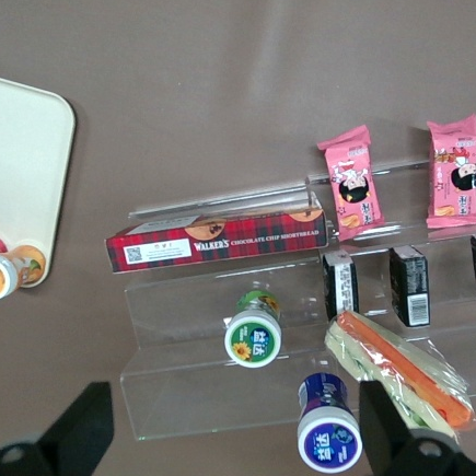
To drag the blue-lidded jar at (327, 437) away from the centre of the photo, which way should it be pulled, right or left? right
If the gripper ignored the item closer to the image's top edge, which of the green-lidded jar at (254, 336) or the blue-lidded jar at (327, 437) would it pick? the blue-lidded jar
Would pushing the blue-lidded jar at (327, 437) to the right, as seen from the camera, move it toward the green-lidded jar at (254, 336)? no
